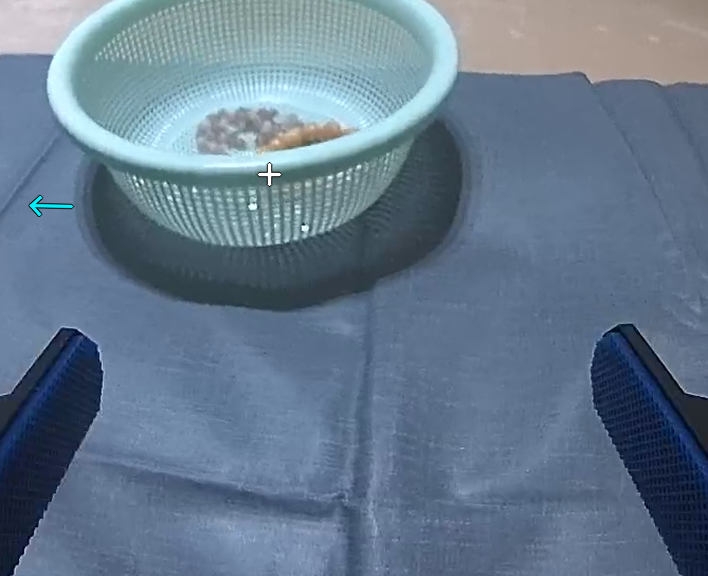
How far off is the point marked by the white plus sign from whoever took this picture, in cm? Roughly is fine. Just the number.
24
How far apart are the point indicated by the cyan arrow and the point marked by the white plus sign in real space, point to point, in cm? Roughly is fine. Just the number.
16
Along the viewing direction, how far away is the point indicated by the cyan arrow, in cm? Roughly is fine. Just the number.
32
